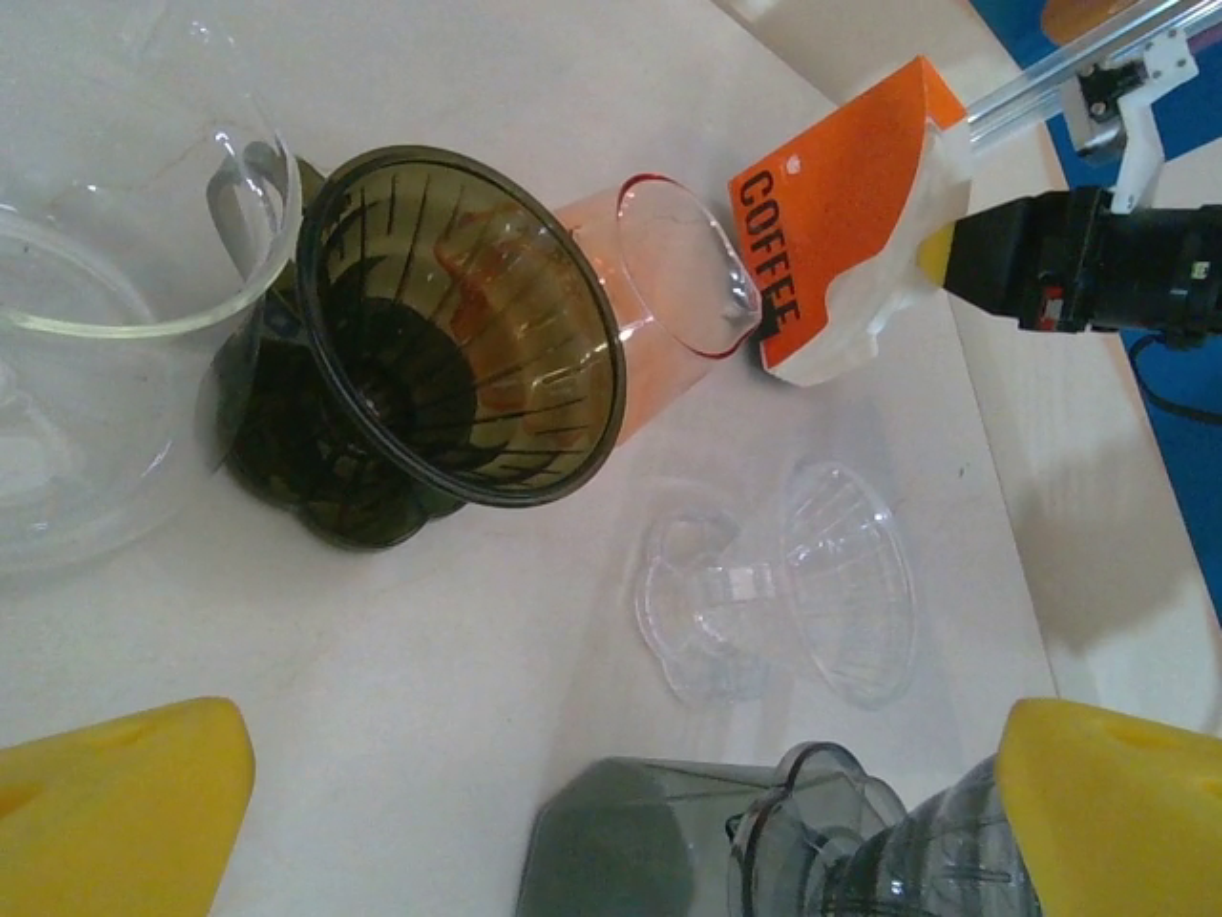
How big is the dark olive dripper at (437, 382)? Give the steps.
True size ≈ 12.1 cm
Edges: (403, 538), (485, 169)
Size in pixels = √((485 - 403)² + (538 - 169)²) = 378 px
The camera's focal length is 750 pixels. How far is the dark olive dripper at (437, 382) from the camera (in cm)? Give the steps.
Distance from the camera = focal length · true size / size in pixels = 750 · 12.1 / 378 = 24.0 cm
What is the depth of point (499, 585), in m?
0.284
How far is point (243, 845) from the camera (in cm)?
20.2
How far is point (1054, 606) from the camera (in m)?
0.725
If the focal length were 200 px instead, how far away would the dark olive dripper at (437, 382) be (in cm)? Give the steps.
Distance from the camera = focal length · true size / size in pixels = 200 · 12.1 / 378 = 6.4 cm
